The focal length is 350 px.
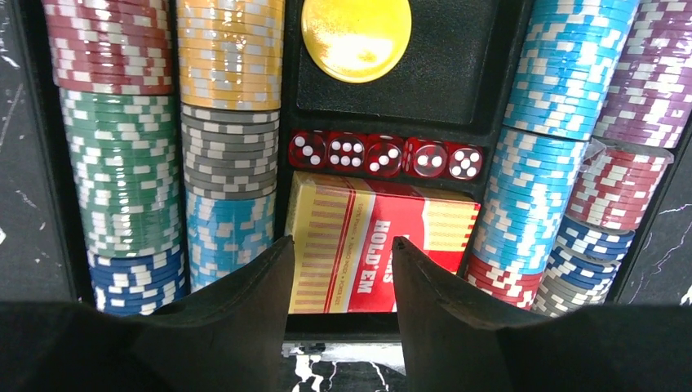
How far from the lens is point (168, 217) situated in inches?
6.04

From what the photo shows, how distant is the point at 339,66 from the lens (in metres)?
0.162

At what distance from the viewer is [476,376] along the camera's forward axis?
2.24 inches

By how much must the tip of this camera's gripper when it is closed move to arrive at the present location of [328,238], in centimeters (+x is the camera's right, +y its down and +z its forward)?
(0.0, 0.0, 1.0)

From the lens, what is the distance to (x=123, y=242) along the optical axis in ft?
0.475

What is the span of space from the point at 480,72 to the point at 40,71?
0.188 metres

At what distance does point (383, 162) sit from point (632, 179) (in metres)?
0.116

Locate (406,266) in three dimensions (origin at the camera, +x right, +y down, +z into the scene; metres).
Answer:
(0.019, 0.021, 0.112)

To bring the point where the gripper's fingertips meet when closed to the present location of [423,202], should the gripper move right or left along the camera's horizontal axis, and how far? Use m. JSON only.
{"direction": "right", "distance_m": 0.044}

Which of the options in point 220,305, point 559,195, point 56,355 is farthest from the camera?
point 559,195

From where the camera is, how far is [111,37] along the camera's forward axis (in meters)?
0.119

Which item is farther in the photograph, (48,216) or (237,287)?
(48,216)

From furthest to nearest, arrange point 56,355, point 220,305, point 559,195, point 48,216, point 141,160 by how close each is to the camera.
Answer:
point 48,216 > point 559,195 > point 141,160 > point 220,305 > point 56,355

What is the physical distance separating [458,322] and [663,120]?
16.0cm

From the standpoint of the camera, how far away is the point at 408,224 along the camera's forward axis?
0.167m

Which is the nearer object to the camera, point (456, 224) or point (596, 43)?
point (596, 43)

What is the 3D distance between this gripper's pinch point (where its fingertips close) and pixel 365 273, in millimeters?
34

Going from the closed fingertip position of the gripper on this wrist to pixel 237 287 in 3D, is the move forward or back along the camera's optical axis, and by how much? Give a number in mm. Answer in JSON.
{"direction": "back", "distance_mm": 59}

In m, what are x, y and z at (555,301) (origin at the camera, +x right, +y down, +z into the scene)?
(0.115, 0.056, 0.193)

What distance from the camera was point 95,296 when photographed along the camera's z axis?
0.163m

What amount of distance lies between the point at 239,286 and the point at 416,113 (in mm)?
127

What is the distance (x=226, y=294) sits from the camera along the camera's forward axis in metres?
0.085

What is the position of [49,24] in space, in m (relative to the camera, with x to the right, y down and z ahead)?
(-0.102, -0.060, 0.120)

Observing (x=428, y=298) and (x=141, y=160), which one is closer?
(x=428, y=298)

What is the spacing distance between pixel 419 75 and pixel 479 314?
5.19 inches

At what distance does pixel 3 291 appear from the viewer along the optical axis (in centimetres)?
19.6

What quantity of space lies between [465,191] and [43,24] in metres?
0.189
